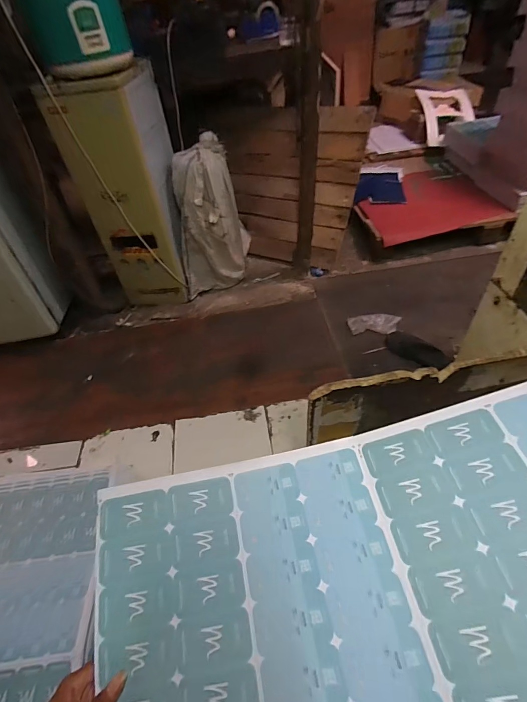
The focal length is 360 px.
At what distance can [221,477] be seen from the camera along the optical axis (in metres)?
0.549

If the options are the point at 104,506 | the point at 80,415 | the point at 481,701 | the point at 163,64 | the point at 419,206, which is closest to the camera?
the point at 481,701

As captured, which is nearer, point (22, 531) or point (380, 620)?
point (380, 620)

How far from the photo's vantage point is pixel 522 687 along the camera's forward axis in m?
0.361

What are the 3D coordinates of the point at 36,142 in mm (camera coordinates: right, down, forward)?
(-1072, -986, 1708)

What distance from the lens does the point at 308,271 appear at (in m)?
1.655

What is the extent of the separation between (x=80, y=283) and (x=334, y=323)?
106.0 cm

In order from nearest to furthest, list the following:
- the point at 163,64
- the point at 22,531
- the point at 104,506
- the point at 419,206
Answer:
the point at 104,506, the point at 22,531, the point at 163,64, the point at 419,206

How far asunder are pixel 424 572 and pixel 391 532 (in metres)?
0.055

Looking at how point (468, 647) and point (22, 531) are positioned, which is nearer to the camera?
point (468, 647)

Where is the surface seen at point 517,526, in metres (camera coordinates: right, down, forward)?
(0.306, 0.211, 0.434)

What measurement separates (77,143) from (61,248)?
1.215 ft

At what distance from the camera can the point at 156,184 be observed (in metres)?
1.308

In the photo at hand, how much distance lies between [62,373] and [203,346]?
1.772 ft

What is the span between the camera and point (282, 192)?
5.806 feet

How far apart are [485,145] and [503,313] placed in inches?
62.25

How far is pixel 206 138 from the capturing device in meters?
1.300

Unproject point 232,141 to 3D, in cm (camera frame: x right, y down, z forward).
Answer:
(-14.4, -98.2, 169.2)

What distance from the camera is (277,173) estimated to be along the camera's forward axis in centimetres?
174.8

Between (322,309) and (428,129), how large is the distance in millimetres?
1633

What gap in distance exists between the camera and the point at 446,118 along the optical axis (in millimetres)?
2220

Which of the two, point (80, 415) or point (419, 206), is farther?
point (419, 206)

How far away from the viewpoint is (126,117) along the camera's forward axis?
1108 millimetres
